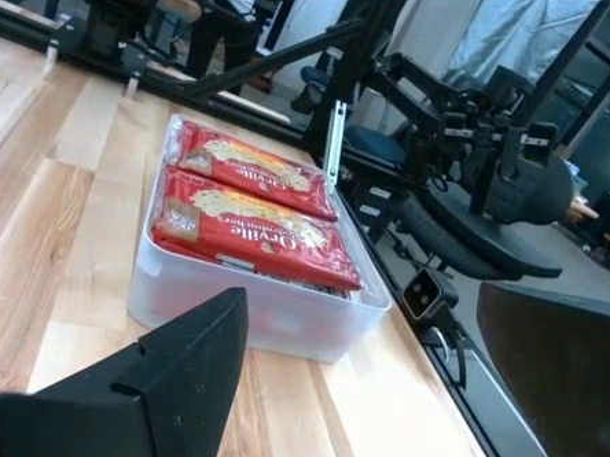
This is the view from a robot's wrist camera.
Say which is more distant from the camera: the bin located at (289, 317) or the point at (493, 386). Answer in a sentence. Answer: The point at (493, 386) is more distant.
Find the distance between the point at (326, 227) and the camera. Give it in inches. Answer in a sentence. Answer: I'd estimate 15.0 in.
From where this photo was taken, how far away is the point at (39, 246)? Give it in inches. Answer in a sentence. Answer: It's about 12.7 in away.
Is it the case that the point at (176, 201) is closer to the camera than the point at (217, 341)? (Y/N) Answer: N
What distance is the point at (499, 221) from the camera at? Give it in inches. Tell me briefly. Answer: 56.2 in, roughly.
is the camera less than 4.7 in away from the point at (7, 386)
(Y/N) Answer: N
